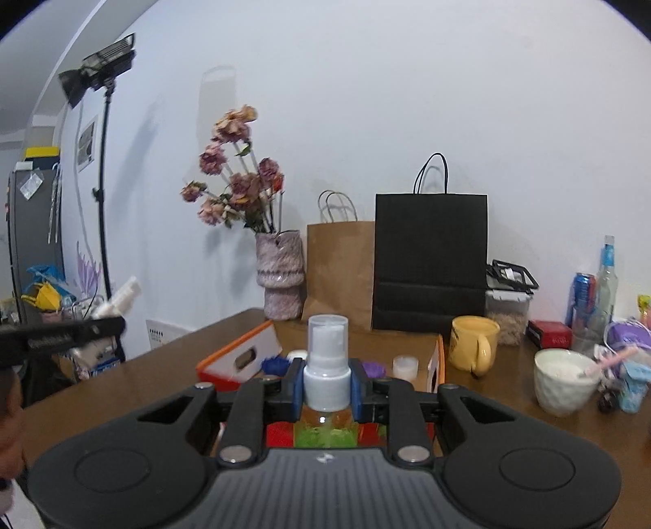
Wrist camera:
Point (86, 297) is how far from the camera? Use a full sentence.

In this image, the depth of point (86, 297) is roughly 1668 millimetres.

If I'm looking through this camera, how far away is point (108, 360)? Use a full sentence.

Point (108, 360) has a depth from the camera of 1518 millimetres.

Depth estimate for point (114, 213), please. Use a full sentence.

The depth of point (114, 213) is 1336 millimetres.

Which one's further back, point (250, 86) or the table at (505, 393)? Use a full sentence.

Of the two, point (250, 86) and the table at (505, 393), the farther is point (250, 86).

